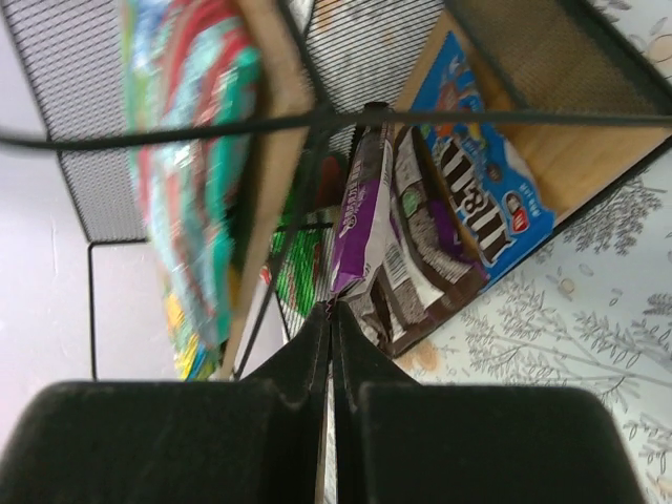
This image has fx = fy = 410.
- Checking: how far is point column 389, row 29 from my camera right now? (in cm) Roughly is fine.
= 33
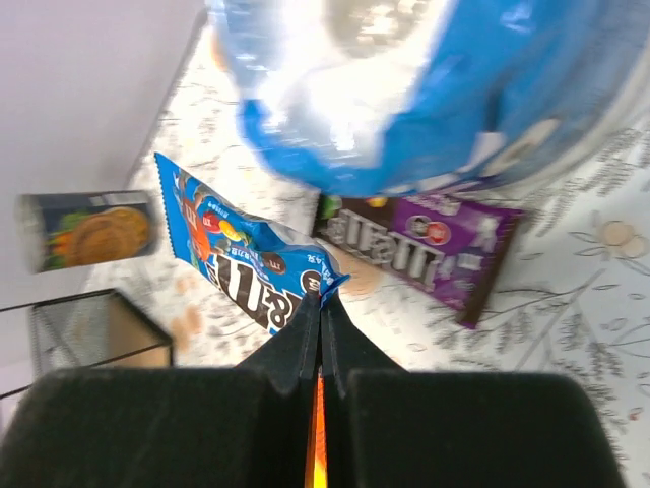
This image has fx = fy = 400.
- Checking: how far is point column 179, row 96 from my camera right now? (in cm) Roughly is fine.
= 36
